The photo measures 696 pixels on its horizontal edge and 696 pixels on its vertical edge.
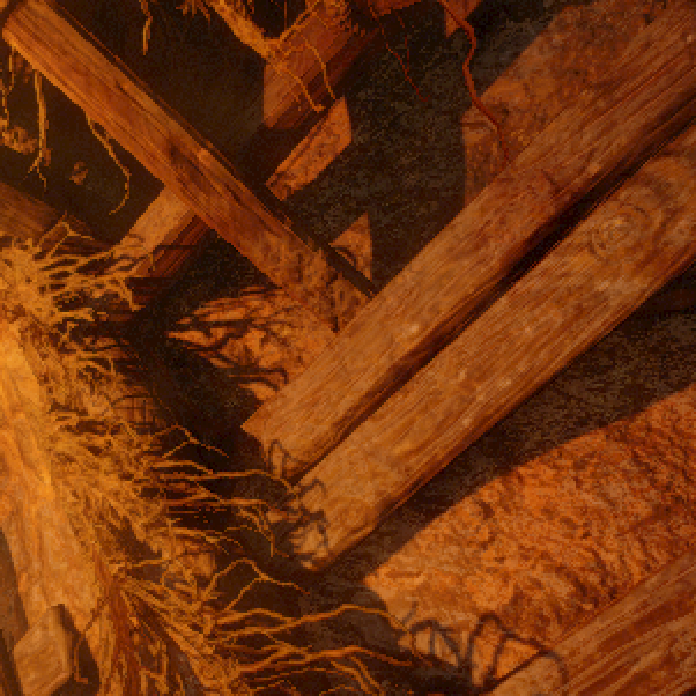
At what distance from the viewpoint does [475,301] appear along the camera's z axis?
2028 millimetres

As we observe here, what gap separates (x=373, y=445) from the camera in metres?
2.03

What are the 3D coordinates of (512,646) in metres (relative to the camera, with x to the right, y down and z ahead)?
(0.38, 0.72, 1.83)

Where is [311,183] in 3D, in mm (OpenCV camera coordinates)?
(-156, -617, 2836)

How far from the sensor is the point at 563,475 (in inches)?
77.7

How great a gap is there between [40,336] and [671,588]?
1.82 meters

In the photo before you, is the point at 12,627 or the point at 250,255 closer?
the point at 250,255

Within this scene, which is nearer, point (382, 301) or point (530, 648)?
point (530, 648)

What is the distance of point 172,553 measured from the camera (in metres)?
1.85

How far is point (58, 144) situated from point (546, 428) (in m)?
1.91

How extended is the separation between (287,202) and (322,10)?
34.6 inches

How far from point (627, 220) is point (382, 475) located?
85 cm

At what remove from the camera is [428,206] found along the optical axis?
8.66 feet

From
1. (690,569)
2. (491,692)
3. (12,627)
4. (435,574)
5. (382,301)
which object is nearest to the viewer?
(690,569)

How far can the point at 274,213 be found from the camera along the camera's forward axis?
2.13m

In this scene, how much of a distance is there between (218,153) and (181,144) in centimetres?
11

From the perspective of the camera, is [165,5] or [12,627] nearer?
[165,5]

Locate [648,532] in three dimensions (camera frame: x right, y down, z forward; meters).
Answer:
(0.69, 0.44, 1.85)

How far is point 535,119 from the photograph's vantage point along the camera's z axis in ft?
8.34

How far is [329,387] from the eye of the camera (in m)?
2.15

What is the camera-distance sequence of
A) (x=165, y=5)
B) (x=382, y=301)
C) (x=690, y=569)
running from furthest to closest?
(x=165, y=5)
(x=382, y=301)
(x=690, y=569)

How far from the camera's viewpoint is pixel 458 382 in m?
1.96

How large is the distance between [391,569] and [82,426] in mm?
1004
